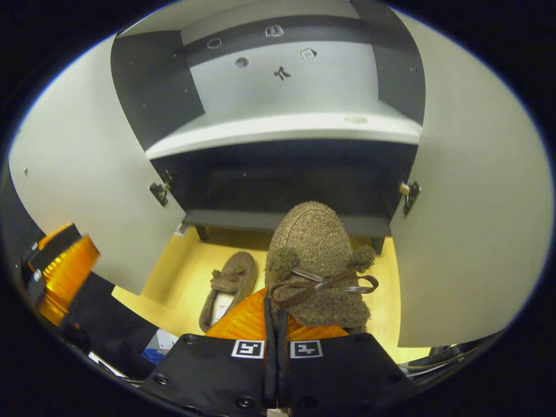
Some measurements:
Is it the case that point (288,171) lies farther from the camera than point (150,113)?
Yep.
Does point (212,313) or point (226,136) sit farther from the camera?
Point (212,313).
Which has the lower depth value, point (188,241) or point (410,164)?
Point (410,164).
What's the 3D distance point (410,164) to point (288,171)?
Roughly 0.330 m.
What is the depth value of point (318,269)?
Roughly 0.117 m.
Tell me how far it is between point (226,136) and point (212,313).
Roughly 0.369 m.
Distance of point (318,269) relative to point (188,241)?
Roughly 0.510 m.
